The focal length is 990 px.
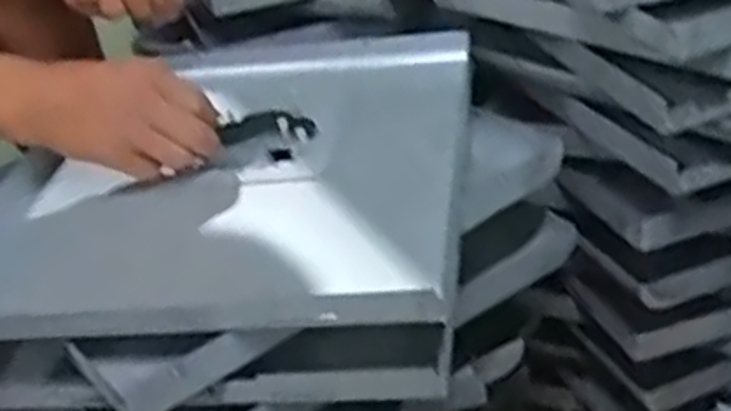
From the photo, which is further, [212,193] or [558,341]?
[558,341]

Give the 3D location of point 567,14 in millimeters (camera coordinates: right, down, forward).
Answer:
(145, -137, 711)

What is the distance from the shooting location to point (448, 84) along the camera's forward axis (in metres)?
0.751

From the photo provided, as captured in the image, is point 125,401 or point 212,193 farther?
point 212,193

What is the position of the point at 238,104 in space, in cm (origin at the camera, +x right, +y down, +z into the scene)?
(-10.2, -8.1, 79.4)

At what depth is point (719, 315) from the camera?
78.0 centimetres

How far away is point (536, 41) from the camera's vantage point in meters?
0.782

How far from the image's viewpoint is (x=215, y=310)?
1.904 feet

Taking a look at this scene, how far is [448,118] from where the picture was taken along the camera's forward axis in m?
0.716

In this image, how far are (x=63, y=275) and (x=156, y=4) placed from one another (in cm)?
24.7

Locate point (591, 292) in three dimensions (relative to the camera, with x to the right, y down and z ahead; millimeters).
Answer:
(189, 73, 827)

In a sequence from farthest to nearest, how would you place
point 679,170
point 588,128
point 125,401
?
point 588,128 → point 679,170 → point 125,401

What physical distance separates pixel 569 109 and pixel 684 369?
0.239m

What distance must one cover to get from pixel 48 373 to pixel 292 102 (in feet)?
0.901

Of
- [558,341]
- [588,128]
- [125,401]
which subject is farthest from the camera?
[558,341]

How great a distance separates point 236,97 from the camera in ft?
2.620

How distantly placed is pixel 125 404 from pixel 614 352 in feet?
1.448

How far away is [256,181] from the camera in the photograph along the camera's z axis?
0.692m

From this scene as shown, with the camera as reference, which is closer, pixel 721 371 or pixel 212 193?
pixel 212 193

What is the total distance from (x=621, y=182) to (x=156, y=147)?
357 mm

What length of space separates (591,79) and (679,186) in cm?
10.2

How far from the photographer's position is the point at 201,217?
2.183 ft

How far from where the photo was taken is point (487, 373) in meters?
0.722
